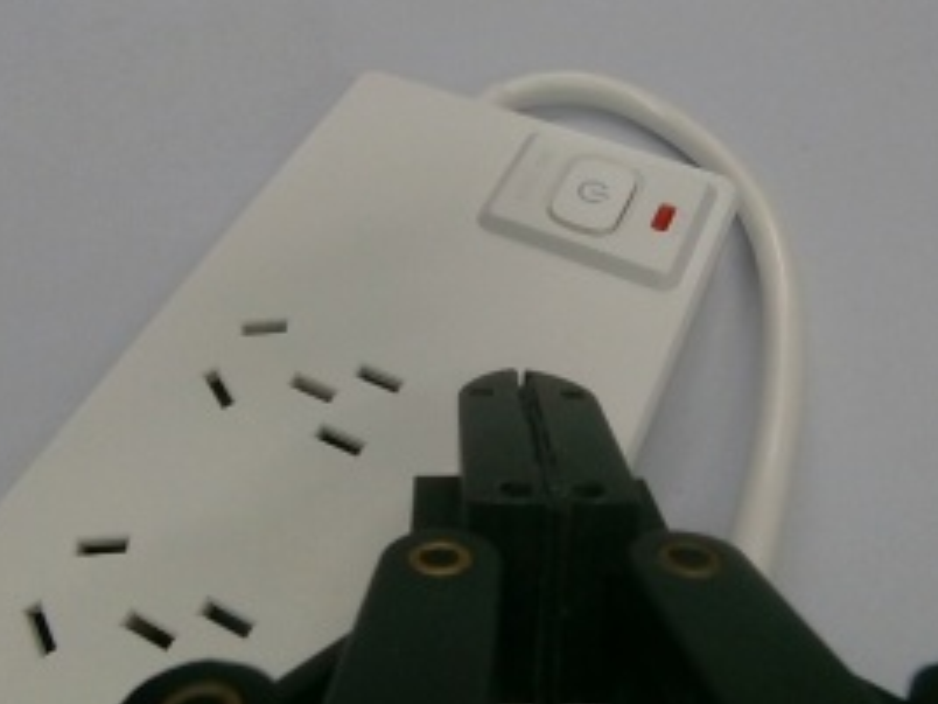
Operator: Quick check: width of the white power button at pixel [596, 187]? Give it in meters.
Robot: 0.013 meters
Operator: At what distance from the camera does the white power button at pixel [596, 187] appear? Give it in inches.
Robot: 5.7 inches
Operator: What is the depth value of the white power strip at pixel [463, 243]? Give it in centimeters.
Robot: 14.2 centimeters
